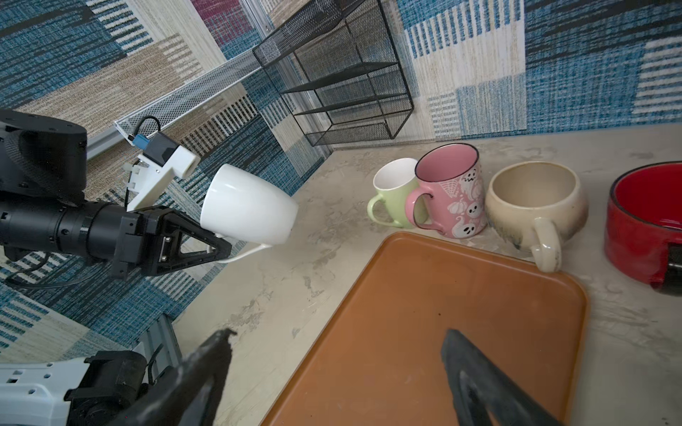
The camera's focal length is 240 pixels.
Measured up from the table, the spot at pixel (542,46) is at 5.3 inches.
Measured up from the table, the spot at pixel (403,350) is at 0.0 inches.
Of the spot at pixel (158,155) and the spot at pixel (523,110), the spot at pixel (158,155) is higher.
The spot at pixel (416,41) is 8.5 inches above the table.
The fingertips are 9.4 inches off the table.
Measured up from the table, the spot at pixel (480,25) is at 7.8 inches.
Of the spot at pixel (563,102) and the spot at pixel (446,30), the spot at pixel (563,102) is lower.
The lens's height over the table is 12.8 inches.
